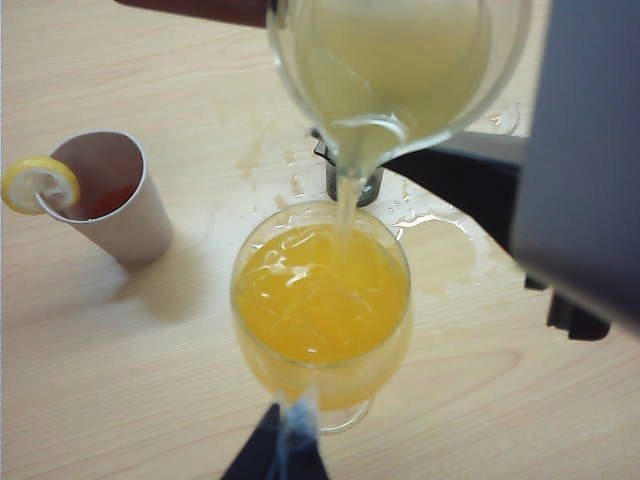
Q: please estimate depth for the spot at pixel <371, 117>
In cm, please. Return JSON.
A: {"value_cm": 12.5}
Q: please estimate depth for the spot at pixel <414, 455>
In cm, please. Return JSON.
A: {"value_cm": 31.5}
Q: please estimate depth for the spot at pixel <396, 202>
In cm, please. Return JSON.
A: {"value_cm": 40.7}
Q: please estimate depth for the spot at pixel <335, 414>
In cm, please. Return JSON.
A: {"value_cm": 32.6}
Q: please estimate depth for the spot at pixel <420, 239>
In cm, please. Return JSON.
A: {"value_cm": 39.0}
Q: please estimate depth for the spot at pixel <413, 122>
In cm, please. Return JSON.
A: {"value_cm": 12.4}
